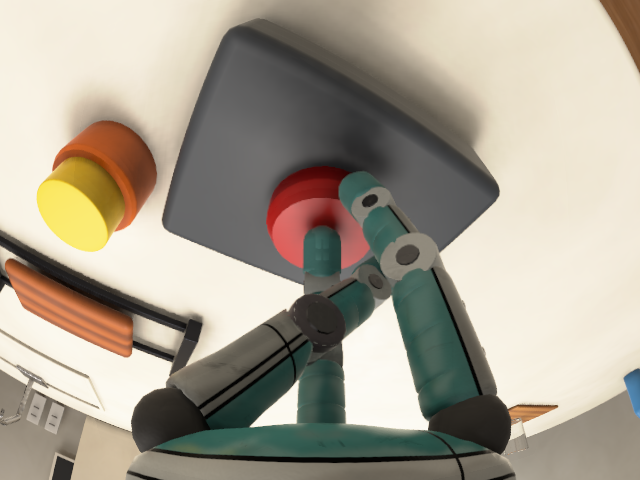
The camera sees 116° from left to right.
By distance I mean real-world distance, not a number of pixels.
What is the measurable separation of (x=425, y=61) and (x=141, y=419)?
18.1cm

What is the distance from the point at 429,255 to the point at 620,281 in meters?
0.409

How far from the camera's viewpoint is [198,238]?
0.543 ft

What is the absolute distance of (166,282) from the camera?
10.91 inches

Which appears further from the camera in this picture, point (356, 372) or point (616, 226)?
point (356, 372)

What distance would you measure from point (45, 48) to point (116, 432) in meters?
1.698

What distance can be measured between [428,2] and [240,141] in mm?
115

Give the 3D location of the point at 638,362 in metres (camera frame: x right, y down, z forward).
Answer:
(0.957, 0.368, 0.553)

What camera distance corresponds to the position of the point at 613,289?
0.281 metres

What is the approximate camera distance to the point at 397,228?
83 millimetres

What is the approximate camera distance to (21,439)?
1.273 meters

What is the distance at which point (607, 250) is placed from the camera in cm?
23.3

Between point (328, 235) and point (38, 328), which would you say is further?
point (38, 328)

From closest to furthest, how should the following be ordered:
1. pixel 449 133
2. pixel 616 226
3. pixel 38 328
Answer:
1. pixel 449 133
2. pixel 616 226
3. pixel 38 328

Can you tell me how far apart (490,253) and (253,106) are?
21.9cm

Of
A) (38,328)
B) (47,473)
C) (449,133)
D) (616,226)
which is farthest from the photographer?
(47,473)

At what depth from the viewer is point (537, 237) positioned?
0.225 meters

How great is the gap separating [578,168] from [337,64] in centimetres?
19.4

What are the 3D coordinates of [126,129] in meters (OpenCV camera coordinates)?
(-0.122, -0.070, 0.166)

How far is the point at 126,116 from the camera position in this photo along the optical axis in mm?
163

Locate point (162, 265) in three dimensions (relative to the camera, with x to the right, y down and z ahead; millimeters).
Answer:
(-141, 23, 260)

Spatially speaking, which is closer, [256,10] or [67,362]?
[256,10]

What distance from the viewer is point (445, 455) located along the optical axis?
3.4 centimetres
